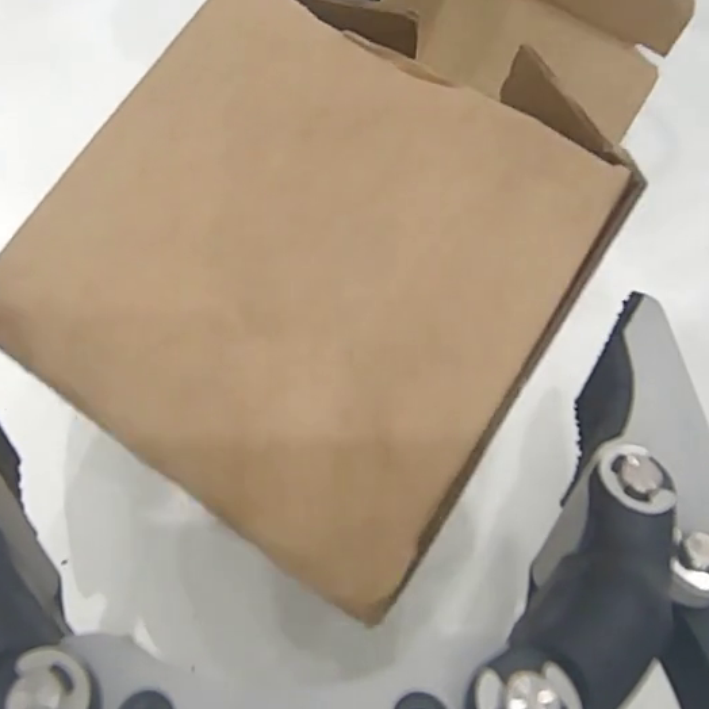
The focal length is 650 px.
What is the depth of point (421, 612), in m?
0.155
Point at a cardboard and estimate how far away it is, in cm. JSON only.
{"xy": [322, 244], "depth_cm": 10.7}
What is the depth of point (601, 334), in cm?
18.7
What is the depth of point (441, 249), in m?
0.105
